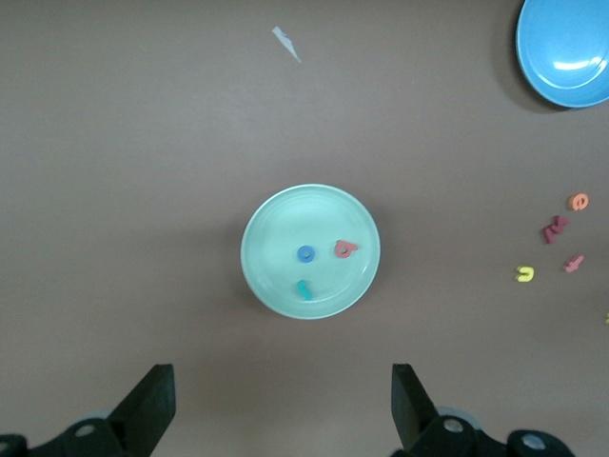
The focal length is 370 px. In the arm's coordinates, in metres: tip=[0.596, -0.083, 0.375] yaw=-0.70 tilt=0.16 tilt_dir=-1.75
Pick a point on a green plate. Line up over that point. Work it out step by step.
Green plate: pixel (276, 224)
Spot straight below the gripper: (279, 217)
Gap right in the picture ~ -0.004 m
Gap up in the picture ~ -0.010 m
Picture right, in the arm's axes = (cos(yaw), sin(yaw)) = (cos(-0.70), sin(-0.70)) = (0.765, -0.644)
Picture up, in the arm's axes = (-sin(yaw), cos(yaw)) = (0.644, 0.765)
Move = gap right * picture right + gap up * picture up = -0.004 * (0.765, -0.644) + (-0.010) * (0.644, 0.765) = (-0.010, -0.005) m
Target = tip + move = (0.596, -0.083) + (-0.010, -0.005) = (0.586, -0.088) m
Length of the move = sqrt((-0.010)**2 + (-0.005)**2) = 0.011 m
Already lined up (within 0.02 m)? 0.011 < 0.02, so yes
